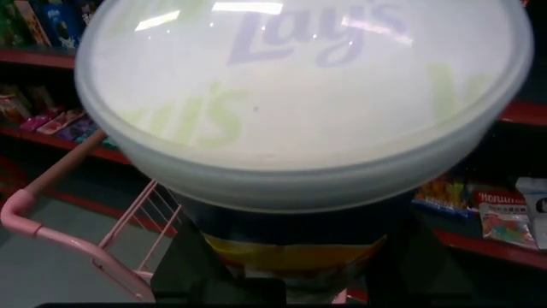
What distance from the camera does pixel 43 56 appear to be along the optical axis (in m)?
1.009

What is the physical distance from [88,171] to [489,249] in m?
2.120

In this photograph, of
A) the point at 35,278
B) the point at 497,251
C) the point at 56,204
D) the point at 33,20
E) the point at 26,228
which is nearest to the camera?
the point at 26,228

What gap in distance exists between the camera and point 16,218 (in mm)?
448

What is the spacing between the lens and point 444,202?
32.78 inches

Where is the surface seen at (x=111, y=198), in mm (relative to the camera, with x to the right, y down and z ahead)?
(-980, 248, 1687)

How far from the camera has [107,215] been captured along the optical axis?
163.4 centimetres

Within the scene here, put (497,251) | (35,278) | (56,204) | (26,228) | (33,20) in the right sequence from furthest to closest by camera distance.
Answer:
(56,204) > (35,278) > (33,20) > (497,251) > (26,228)

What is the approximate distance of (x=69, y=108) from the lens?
151.4 centimetres

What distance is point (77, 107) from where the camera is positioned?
1.502 metres

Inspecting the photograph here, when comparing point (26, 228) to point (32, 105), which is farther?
point (32, 105)

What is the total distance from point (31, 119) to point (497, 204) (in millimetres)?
2106

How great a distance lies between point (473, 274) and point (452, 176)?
50.9 cm

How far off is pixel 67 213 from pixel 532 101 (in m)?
2.104

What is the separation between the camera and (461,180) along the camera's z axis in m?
0.895

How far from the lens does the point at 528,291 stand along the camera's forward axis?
1074 millimetres

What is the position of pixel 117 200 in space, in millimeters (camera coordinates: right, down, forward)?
(-933, 260, 1669)

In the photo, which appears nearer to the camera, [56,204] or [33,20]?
[33,20]

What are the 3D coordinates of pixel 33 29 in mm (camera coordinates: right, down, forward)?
(-924, -493, 1073)

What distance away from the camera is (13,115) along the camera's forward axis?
154.3 cm

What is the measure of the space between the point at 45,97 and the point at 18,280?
943mm

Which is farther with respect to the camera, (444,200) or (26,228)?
(444,200)

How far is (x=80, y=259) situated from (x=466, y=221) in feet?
5.411
